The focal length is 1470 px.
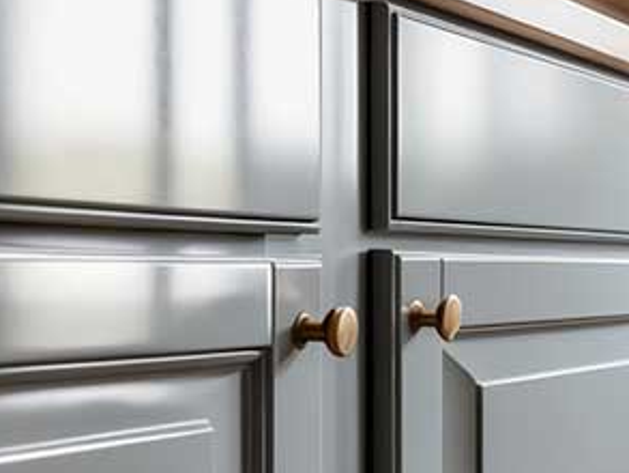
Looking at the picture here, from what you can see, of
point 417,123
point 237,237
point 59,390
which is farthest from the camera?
point 417,123

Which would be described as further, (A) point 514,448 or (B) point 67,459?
(A) point 514,448

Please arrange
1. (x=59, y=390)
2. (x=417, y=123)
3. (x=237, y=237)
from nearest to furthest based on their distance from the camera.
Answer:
1. (x=59, y=390)
2. (x=237, y=237)
3. (x=417, y=123)

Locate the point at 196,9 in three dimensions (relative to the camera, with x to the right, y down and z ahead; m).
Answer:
(-0.07, -0.13, 0.88)

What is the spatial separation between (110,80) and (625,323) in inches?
34.3

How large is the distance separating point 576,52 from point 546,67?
10 cm

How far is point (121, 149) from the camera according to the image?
0.80 m

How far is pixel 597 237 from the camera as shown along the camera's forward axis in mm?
1462

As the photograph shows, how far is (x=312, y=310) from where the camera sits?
99 cm

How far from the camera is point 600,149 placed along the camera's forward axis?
1.46m

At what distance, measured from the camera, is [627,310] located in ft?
4.97

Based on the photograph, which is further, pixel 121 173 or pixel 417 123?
pixel 417 123

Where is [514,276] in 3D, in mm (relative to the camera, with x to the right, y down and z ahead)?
(173, 34, 1263)

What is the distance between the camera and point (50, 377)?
77 cm

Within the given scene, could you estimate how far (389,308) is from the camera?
3.55 feet

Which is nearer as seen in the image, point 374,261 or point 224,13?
point 224,13

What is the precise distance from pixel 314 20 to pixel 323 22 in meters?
0.02

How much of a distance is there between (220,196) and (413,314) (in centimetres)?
27

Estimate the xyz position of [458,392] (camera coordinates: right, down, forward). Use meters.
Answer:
(0.12, 0.13, 1.19)

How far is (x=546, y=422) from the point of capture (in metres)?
1.33

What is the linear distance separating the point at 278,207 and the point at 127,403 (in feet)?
0.60

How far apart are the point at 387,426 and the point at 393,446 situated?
2cm

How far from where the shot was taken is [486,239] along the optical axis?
125cm
